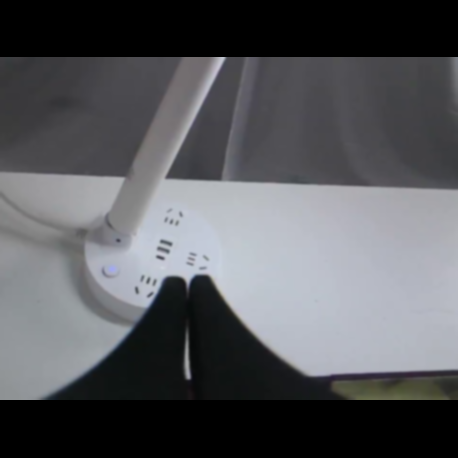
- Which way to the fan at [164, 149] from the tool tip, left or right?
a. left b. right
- a
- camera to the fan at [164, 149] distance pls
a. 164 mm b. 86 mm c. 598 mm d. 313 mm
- d
